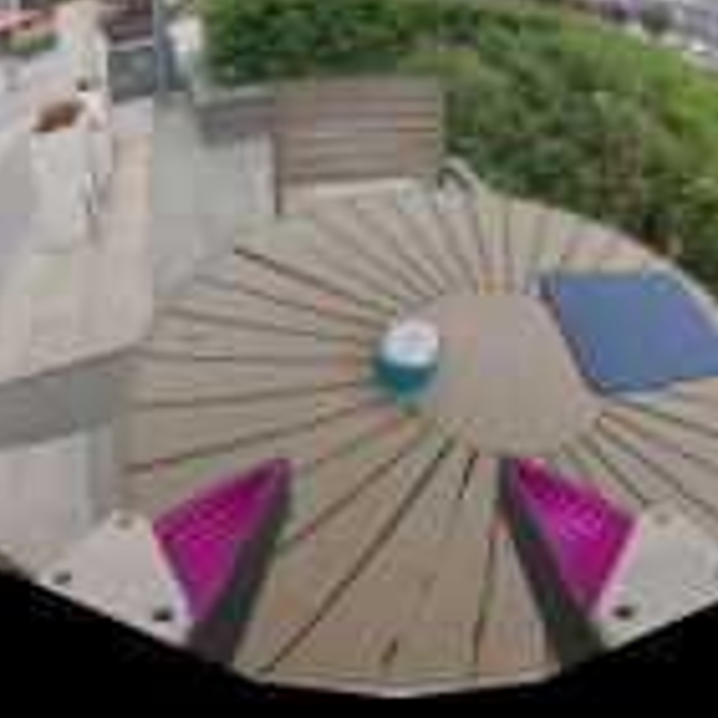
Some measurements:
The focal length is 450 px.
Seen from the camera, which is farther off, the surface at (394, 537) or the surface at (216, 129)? The surface at (216, 129)
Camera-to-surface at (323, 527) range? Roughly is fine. 33 centimeters
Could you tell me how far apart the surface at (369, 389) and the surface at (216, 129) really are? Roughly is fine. 301 centimeters
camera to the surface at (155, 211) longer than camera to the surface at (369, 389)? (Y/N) Y
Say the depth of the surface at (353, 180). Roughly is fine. 110 centimeters
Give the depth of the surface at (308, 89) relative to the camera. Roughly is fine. 97 centimeters
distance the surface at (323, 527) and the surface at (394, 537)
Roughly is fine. 5 centimeters
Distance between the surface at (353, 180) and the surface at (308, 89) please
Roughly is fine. 27 centimeters
